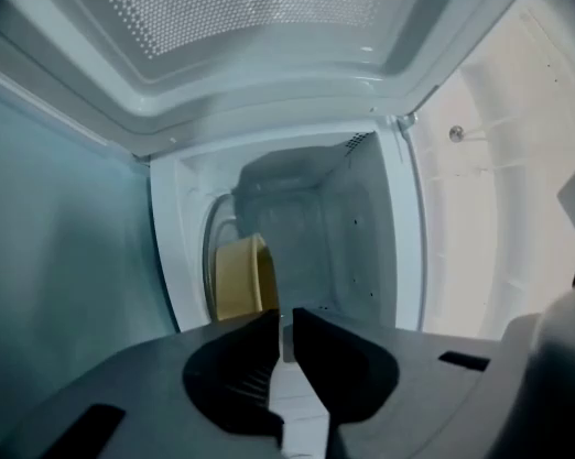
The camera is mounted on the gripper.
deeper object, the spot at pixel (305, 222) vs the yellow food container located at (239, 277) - the spot at pixel (305, 222)
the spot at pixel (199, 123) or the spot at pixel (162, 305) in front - the spot at pixel (199, 123)
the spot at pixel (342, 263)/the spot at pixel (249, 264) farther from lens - the spot at pixel (342, 263)
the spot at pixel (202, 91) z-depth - 2.9 inches
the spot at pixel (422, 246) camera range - 5.1 inches
